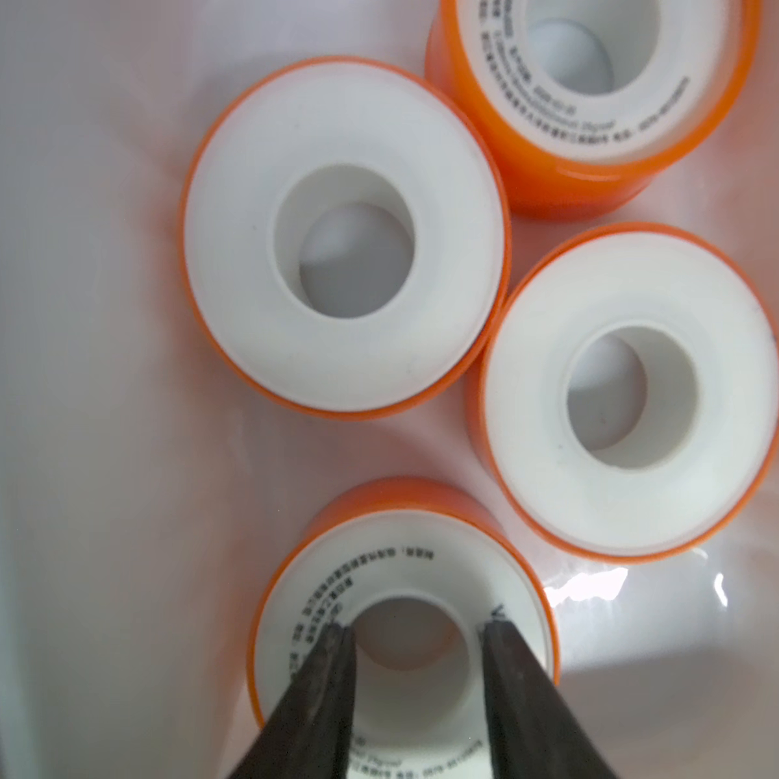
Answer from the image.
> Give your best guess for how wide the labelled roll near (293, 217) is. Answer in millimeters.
69
